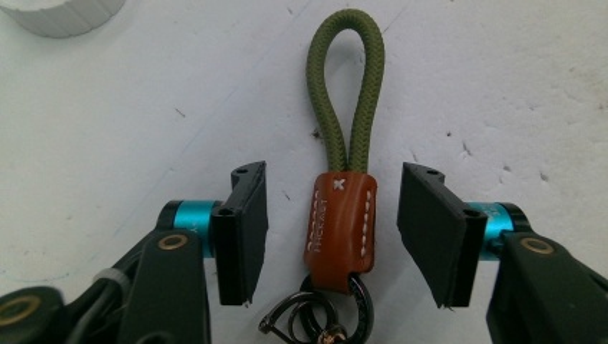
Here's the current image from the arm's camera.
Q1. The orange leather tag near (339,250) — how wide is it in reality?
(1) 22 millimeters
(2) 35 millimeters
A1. 1

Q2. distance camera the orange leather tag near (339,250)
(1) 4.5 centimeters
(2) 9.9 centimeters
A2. 2

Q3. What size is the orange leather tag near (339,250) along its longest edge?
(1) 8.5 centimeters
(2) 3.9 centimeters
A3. 2

